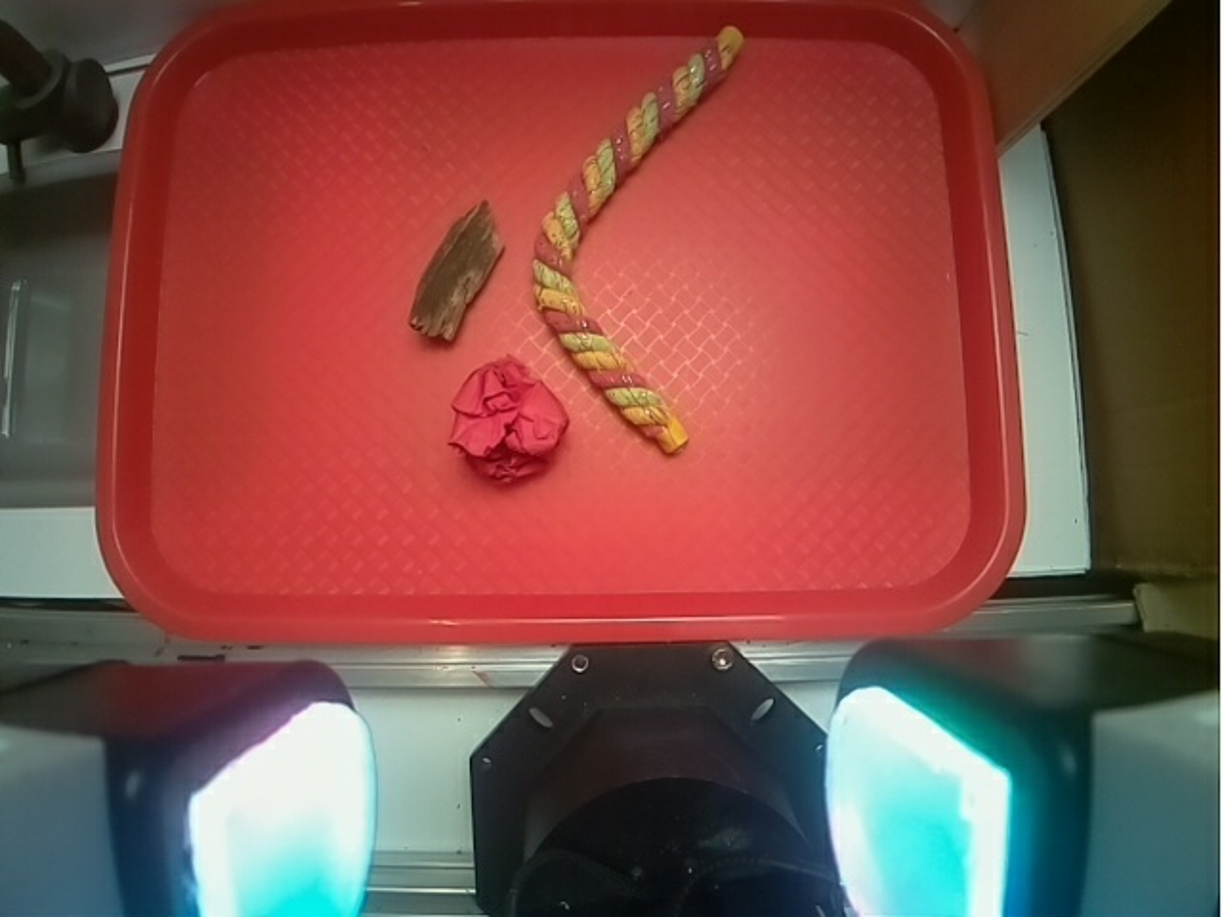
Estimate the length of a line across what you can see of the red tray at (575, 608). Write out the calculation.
Physical size: about 40.8 cm
Edge pixels: (107, 321), (1011, 321)
Size in pixels = 1011 - 107 = 904 px
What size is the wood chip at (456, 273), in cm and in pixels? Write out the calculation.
Physical size: about 6.5 cm
Edge pixels: (422, 336), (492, 210)
Size in pixels = sqrt((492 - 422)^2 + (336 - 210)^2) = 144 px
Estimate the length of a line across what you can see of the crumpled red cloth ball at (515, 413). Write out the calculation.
Physical size: about 4.3 cm
Edge pixels: (467, 462), (544, 385)
Size in pixels = sqrt((544 - 467)^2 + (462 - 385)^2) = 109 px
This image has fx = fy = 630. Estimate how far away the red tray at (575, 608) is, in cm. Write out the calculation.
Depth = focal length * physical size / size in pixels = 630 * 40.8 / 904 = 28.4 cm
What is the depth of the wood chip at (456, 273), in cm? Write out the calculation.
Depth = focal length * physical size / size in pixels = 630 * 6.5 / 144 = 28.4 cm
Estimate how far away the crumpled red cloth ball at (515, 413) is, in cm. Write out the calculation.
Depth = focal length * physical size / size in pixels = 630 * 4.3 / 109 = 24.9 cm
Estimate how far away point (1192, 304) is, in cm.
22.6
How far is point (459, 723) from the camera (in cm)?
27.5
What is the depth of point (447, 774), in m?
0.273
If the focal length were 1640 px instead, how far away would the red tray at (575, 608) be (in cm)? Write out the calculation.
Depth = focal length * physical size / size in pixels = 1640 * 40.8 / 904 = 74.0 cm
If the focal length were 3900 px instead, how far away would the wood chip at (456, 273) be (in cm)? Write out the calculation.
Depth = focal length * physical size / size in pixels = 3900 * 6.5 / 144 = 176.0 cm
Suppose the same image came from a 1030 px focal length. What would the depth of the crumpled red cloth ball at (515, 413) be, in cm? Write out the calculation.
Depth = focal length * physical size / size in pixels = 1030 * 4.3 / 109 = 40.6 cm
